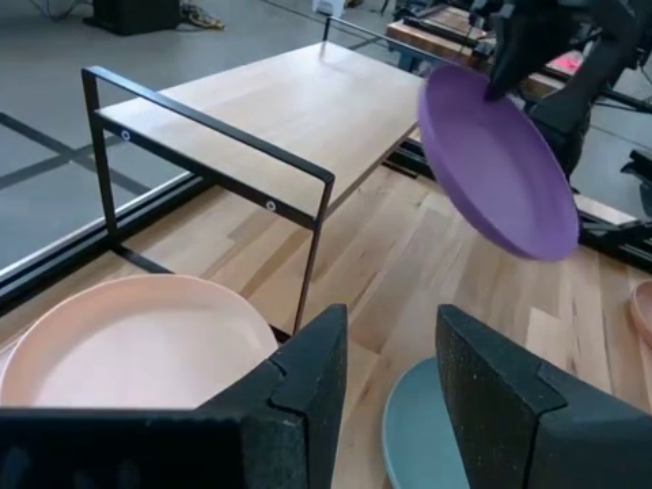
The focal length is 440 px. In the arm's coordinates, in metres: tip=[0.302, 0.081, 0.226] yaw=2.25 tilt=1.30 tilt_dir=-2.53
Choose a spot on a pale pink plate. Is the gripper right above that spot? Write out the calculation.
Pale pink plate: at (154, 338)
Going straight down, the gripper lands: below the image
Error right in the image: about -0.130 m
Error up in the image: about 0.172 m
Image right, in the arm's axes = (cos(yaw), sin(yaw)) = (cos(2.25), sin(2.25)) = (-0.628, 0.778)
Image up, in the arm's axes = (-sin(yaw), cos(yaw)) = (-0.778, -0.628)
Move = error right * image right + error up * image up = -0.130 * (-0.628, 0.778) + 0.172 * (-0.778, -0.628) = (-0.052, -0.209) m
New position = tip + move = (0.302, 0.081) + (-0.052, -0.209) = (0.250, -0.128) m
Distance to move = sqrt((-0.052)^2 + (-0.209)^2) = 0.215 m
Lined up (within 0.02 m)? 0.215 >= 0.02, so no
